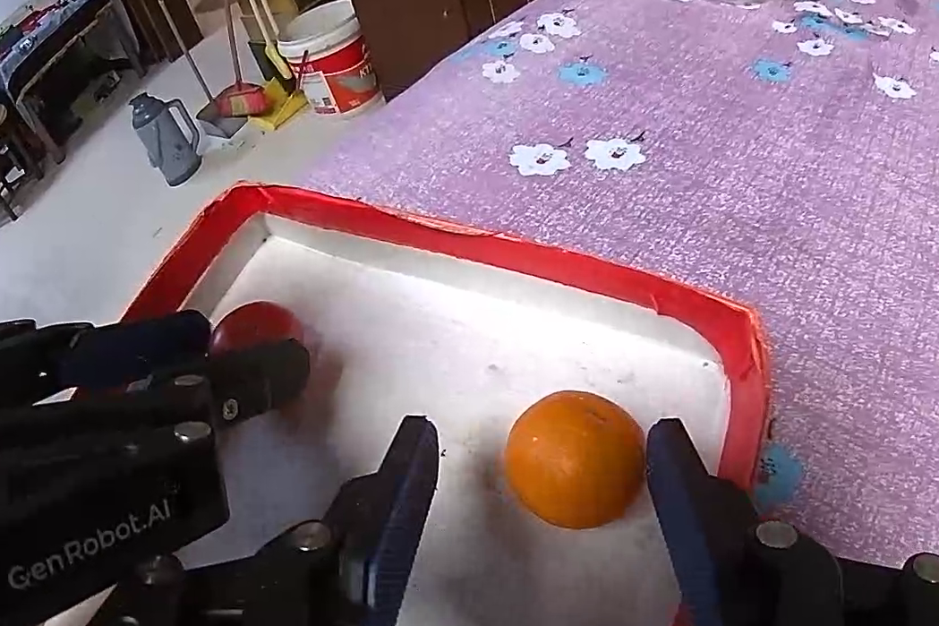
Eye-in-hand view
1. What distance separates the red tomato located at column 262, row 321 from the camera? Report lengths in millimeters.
159 millimeters
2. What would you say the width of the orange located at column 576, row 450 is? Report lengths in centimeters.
3.5 centimeters
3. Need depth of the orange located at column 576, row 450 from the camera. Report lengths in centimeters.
12.2 centimeters
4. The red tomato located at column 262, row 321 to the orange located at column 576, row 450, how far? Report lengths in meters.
0.106 meters
